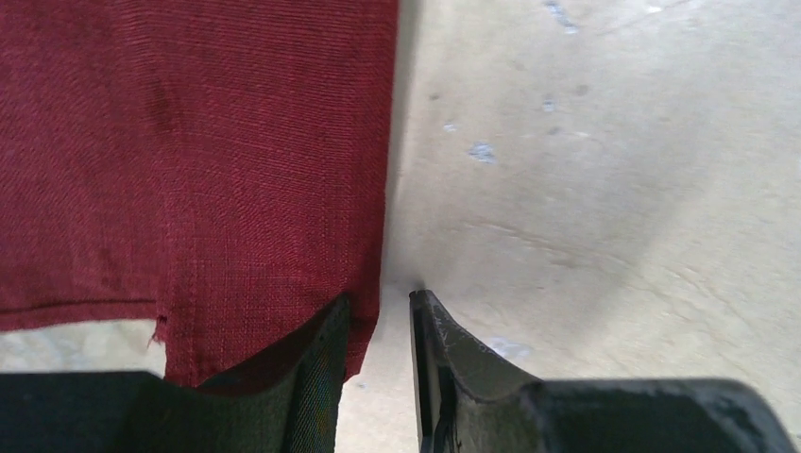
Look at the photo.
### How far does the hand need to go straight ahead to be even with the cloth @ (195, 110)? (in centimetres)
2.8 cm

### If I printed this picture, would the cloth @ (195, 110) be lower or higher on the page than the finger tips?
higher

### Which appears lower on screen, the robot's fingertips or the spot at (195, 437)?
the spot at (195, 437)

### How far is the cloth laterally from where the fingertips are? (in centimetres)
left by 5.6 cm

